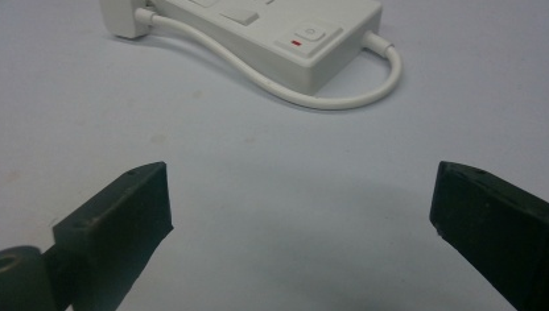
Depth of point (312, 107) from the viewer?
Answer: 17.8 centimeters
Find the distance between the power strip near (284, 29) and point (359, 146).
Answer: 9.3 centimeters
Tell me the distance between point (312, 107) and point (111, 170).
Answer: 12.5 centimeters
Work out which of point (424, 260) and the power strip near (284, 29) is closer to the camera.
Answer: Point (424, 260)
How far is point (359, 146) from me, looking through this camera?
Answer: 16.1 centimeters
